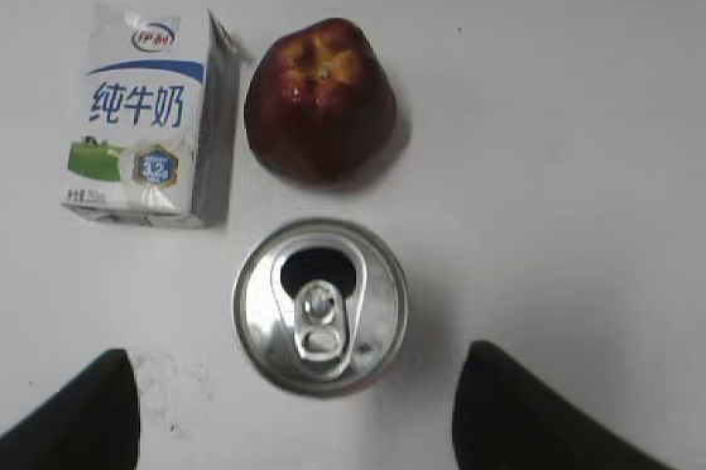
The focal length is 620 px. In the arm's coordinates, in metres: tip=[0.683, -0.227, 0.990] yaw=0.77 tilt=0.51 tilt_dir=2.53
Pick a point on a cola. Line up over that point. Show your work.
Cola: pixel (320, 305)
Where the gripper would land: (315, 371)
Offset right in the picture ≈ 0.002 m
Offset up in the picture ≈ 0.019 m
Picture right, in the arm's axes = (cos(yaw), sin(yaw)) = (cos(0.77), sin(0.77)) = (0.718, 0.696)
Picture up, in the arm's axes = (-sin(yaw), cos(yaw)) = (-0.696, 0.718)
Move = offset right · picture right + offset up · picture up = 0.002 · (0.718, 0.696) + 0.019 · (-0.696, 0.718) = (-0.012, 0.015) m
New position = tip + move = (0.683, -0.227) + (-0.012, 0.015) = (0.671, -0.212) m
Length of the move = √((-0.012)² + 0.015²) = 0.019 m
Lined up before moving (within 0.02 m)? 0.019 < 0.02, so yes
